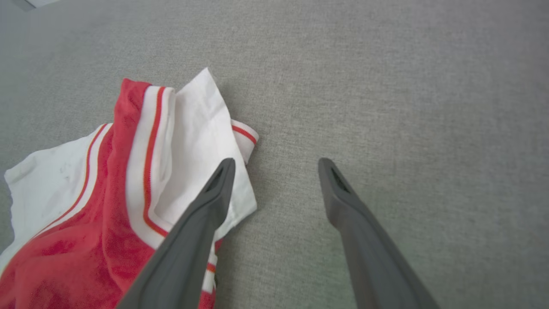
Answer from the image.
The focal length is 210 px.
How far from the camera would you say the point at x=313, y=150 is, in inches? ~5.9in
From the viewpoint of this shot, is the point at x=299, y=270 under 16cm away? yes
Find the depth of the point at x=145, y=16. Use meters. ~0.260m
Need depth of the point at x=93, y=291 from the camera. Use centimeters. ~11.7cm
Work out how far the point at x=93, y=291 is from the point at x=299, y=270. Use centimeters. ~12.3cm
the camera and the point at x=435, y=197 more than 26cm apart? no
